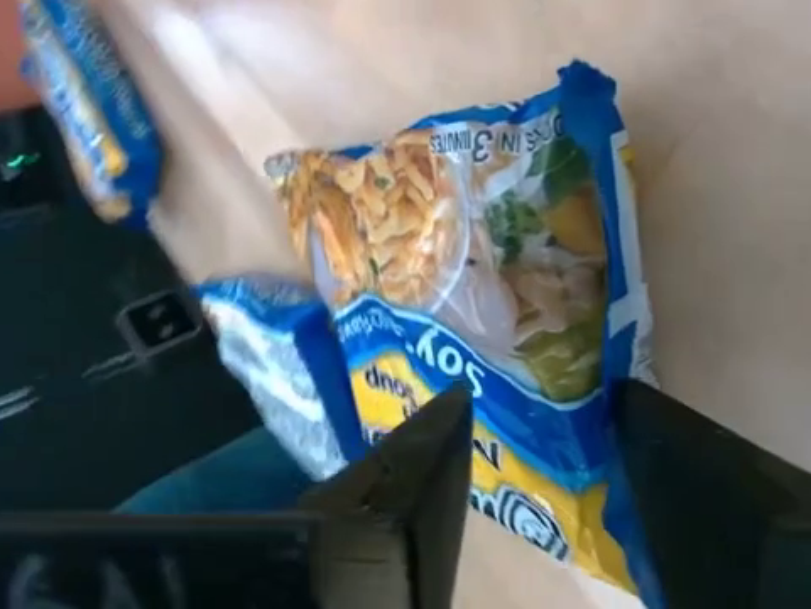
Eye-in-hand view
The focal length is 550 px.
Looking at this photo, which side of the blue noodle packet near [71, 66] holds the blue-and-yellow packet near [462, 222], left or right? right
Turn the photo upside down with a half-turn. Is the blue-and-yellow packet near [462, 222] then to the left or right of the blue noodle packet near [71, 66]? left
